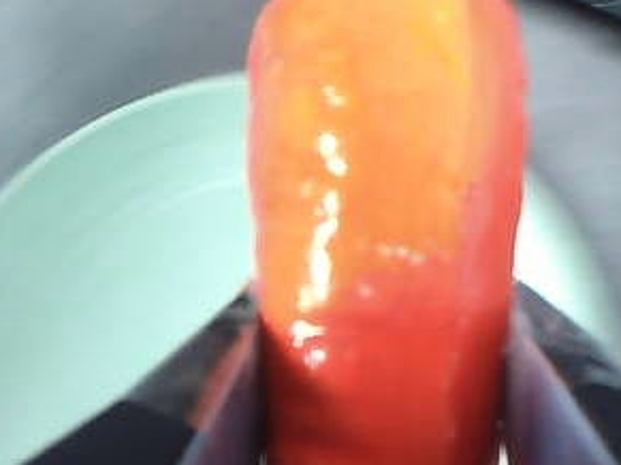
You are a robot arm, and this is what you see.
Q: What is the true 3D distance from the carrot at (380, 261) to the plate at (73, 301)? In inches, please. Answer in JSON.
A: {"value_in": 8.9}
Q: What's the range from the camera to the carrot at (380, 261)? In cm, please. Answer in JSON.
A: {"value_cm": 10.8}
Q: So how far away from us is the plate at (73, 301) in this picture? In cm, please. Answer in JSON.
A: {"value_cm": 31.8}
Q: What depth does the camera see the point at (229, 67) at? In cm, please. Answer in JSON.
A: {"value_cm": 34.0}
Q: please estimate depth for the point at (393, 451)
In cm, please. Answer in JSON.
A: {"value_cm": 11.0}
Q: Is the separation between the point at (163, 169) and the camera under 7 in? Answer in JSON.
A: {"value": false}
